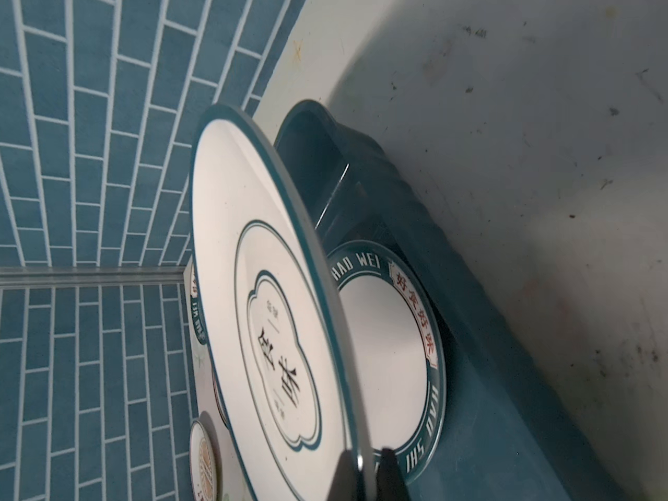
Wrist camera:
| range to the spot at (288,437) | 164 mm. |
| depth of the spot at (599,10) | 171 mm. |
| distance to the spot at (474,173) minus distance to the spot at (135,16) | -203 mm. |
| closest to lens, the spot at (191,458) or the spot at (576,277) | The spot at (576,277). |
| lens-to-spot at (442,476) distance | 238 mm. |
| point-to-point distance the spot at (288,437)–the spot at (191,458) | 778 mm. |
